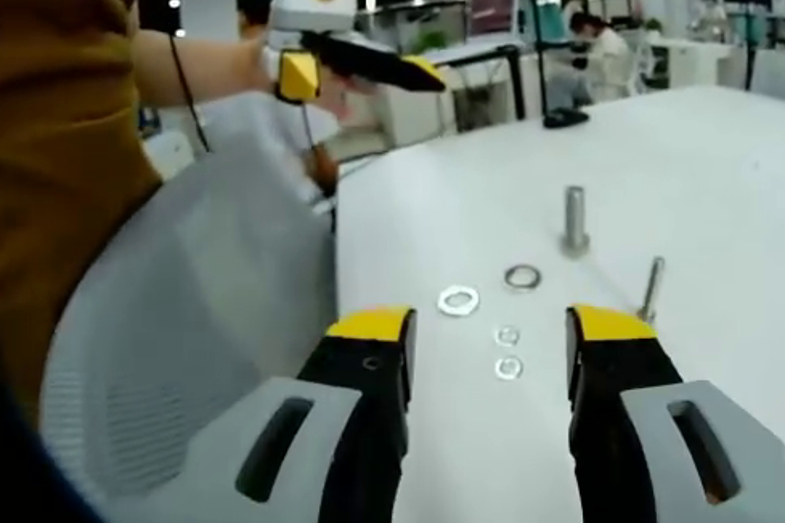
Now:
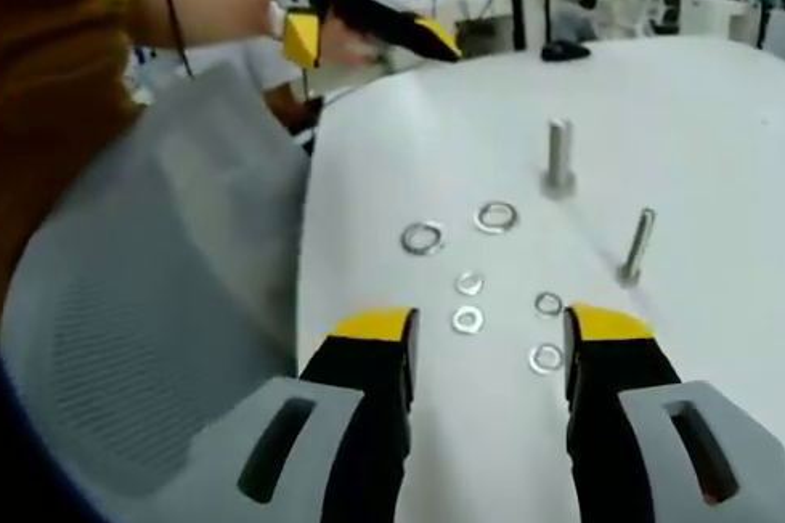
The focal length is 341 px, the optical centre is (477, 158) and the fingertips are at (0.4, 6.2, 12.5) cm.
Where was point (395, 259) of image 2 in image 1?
[434, 320]
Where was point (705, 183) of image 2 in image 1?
[708, 229]
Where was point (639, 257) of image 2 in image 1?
[654, 300]
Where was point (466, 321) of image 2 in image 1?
[506, 370]
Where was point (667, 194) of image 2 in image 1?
[674, 243]
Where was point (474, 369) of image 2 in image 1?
[513, 410]
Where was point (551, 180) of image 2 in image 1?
[568, 241]
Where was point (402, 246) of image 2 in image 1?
[438, 308]
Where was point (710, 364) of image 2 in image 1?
[726, 383]
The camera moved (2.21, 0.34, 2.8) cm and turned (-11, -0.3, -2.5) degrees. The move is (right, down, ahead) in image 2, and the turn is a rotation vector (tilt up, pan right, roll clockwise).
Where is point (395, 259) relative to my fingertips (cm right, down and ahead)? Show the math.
Same point in image 1: (434, 320)
Lens distortion: small
Without the rotation = (434, 320) rotated by (11, 0.3, 2.5) degrees = (433, 244)
Disparity in x = 433 - 395 = 38 px
Pixels from centre = 433 - 477 = -44 px
Depth = (focal length * move right - pixels from centre * move ahead) / disparity = (341 * 2.21 - (-44) * 2.8) / 38 = (753.61 - (-123.2)) / 38 = 876.81 / 38 = 23.1 cm
Right of the camera: about -5.8 cm
Down from the camera: about 7.1 cm
From the fingertips = (right, down, depth) - fingertips = (-5.8, 7.1, 23.1) - (0.4, 6.2, 12.5) = (-6.2, 0.9, 10.6) cm
If I closed now, would that point be between the fingertips? no
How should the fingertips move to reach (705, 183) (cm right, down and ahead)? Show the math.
Same point in image 1: (708, 229)
Lens distortion: too large to triangulate
Depth: about 27.3 cm
Right of the camera: about 21.8 cm
Down from the camera: about 2.4 cm
From the fingertips = (right, down, depth) - fingertips = (21.8, 2.4, 27.3) - (0.4, 6.2, 12.5) = (21.4, -3.8, 14.8) cm
If I closed now, would that point be between the fingertips? no
